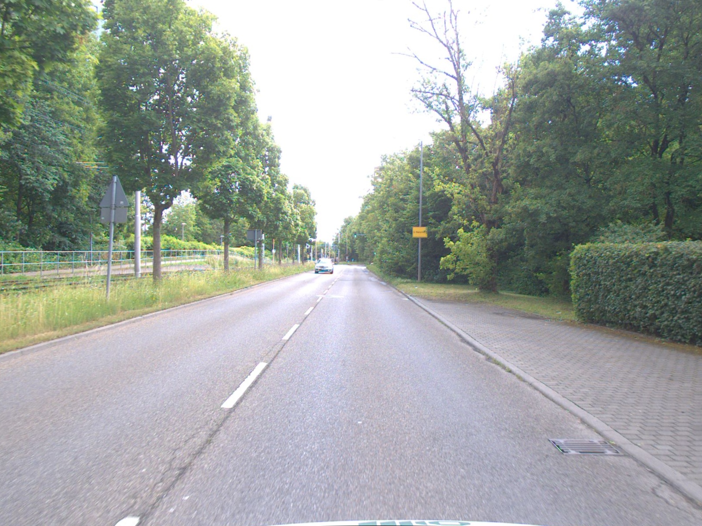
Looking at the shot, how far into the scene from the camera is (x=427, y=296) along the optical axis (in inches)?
1115

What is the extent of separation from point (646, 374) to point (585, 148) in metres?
14.8

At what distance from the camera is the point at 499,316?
19.7 meters

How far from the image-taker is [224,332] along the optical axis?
1444 centimetres

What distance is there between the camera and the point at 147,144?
2326 cm

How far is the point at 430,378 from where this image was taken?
9375mm

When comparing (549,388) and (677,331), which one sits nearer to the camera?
(549,388)

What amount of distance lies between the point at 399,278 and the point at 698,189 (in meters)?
22.7

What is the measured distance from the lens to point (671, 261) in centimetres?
1320

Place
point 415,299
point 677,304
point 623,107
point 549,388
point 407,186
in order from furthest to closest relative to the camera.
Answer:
point 407,186 → point 415,299 → point 623,107 → point 677,304 → point 549,388

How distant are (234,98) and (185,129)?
1.74 meters

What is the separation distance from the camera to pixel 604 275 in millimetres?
15974

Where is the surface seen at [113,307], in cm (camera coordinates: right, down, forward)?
(-542, 98, 1642)

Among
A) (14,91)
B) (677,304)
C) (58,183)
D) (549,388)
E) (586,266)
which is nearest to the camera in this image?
(549,388)

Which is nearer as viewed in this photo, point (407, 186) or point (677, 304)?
point (677, 304)

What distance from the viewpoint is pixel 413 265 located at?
43.2m

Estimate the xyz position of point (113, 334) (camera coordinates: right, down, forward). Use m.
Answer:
(-4.56, 1.30, 13.79)

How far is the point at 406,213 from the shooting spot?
142ft

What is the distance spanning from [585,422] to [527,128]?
2035 cm

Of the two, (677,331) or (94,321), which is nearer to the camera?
(677,331)

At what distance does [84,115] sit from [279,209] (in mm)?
13444

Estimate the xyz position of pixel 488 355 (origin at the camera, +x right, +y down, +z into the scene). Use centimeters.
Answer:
(232, 149, 1192)

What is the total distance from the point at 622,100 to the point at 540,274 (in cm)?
967
